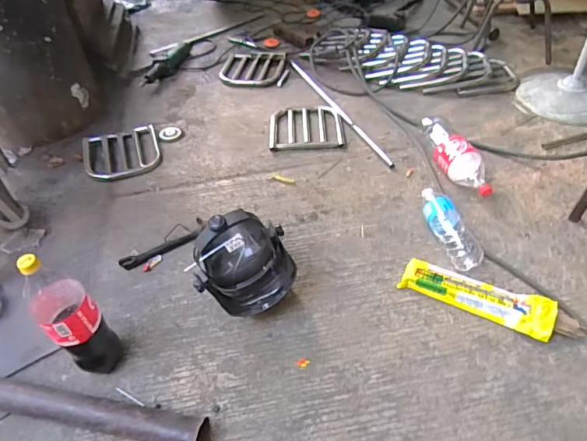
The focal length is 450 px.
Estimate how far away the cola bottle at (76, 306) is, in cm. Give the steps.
Endpoints: (22, 254), (112, 371)
True span: about 28.0 cm
Span in the image = sqrt((112 - 22)^2 + (371 - 254)^2) = 148 px
Distance = focal length * true span / span in the image = 450 * 28.0 / 148 = 85.1 cm
